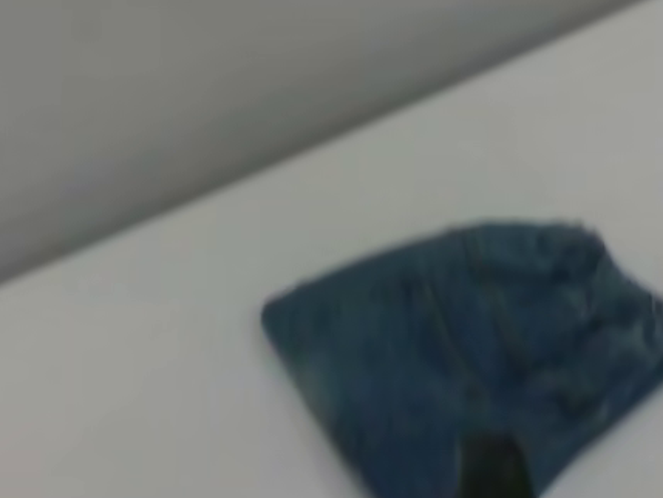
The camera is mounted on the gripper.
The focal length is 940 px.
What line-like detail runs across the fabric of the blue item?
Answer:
Seams or creases
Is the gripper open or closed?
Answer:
It can't be told, because only a dark blurry shape at the bottom edge might be part of the gripper.
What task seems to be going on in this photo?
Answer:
Folding or handling clothing
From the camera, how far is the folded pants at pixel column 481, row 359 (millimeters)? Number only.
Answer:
712
